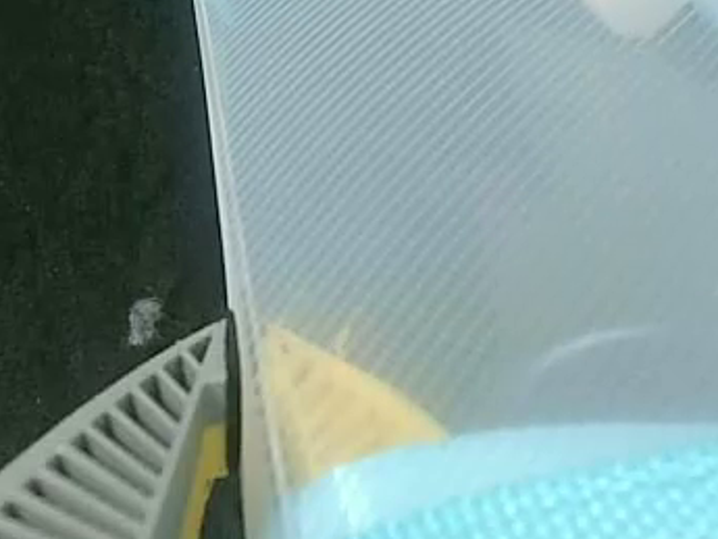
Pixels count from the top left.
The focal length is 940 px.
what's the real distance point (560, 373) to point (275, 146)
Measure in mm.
roughly 78 mm

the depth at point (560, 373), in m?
roughly 0.182 m

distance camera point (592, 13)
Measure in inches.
roughly 8.9 in

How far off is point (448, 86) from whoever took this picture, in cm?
roughly 21.2 cm

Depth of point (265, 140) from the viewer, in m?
roughly 0.209 m

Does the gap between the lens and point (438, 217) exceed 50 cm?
no

